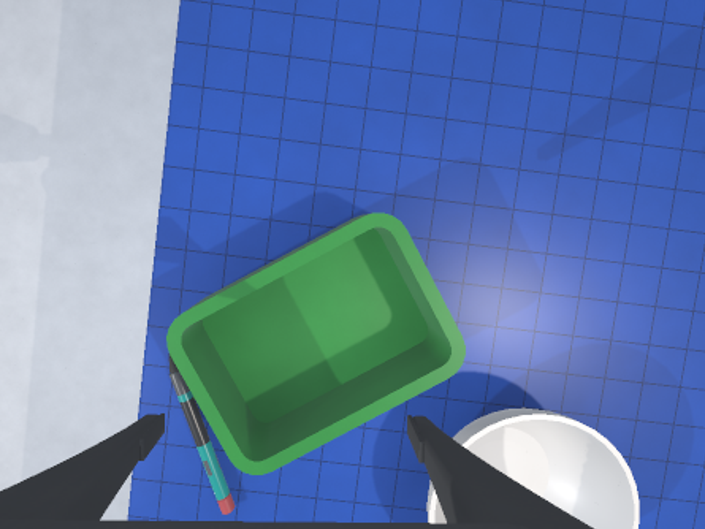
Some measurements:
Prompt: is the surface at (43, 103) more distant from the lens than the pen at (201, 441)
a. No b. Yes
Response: b

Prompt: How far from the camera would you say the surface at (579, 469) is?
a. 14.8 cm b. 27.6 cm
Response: b

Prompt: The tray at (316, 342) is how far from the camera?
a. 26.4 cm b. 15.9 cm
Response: a

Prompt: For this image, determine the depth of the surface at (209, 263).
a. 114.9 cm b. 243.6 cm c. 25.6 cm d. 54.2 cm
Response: c

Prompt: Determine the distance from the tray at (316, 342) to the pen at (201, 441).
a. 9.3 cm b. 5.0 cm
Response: a

